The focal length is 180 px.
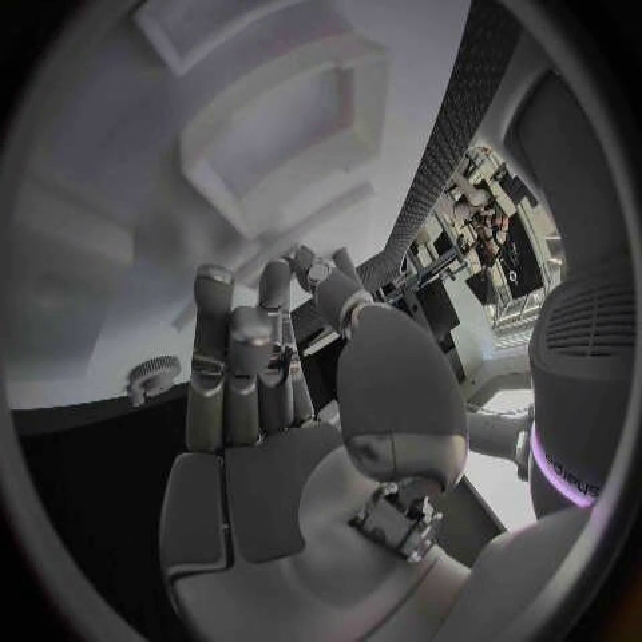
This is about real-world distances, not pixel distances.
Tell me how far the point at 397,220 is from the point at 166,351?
0.967 feet

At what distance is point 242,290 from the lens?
13.6cm

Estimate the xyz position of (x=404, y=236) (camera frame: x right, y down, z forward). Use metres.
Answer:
(0.151, -0.116, 0.274)

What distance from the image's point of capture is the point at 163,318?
0.348 ft

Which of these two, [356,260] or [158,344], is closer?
[158,344]

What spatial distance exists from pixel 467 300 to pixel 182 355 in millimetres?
3324

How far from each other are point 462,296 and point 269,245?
10.577ft

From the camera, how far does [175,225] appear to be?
0.206 feet

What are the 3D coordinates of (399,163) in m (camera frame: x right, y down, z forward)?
(0.061, -0.092, 0.105)

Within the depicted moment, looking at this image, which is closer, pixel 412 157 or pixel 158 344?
pixel 412 157

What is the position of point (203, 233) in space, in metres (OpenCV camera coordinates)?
(-0.058, -0.036, 0.077)

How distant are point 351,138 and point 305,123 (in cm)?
2.8

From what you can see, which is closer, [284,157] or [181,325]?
[284,157]

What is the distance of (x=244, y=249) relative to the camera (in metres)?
0.107

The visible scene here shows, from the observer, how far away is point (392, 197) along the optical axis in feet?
0.464

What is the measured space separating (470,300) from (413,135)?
3.224 meters

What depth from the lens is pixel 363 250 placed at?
0.220 metres

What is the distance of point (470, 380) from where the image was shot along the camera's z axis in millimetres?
2318

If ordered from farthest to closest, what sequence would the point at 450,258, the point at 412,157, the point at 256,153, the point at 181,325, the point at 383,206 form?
1. the point at 450,258
2. the point at 383,206
3. the point at 181,325
4. the point at 412,157
5. the point at 256,153

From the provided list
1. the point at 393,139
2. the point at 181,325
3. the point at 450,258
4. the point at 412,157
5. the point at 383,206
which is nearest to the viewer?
the point at 393,139

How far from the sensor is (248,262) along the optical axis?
11.9 centimetres

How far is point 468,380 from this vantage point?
2.330 metres

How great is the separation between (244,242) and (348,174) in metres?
0.072
